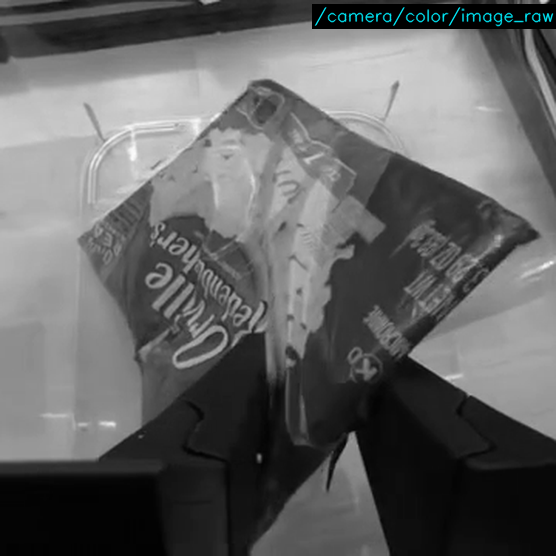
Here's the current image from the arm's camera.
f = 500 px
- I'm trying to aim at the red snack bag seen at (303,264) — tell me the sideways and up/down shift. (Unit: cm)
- left by 0.4cm, up by 2.5cm
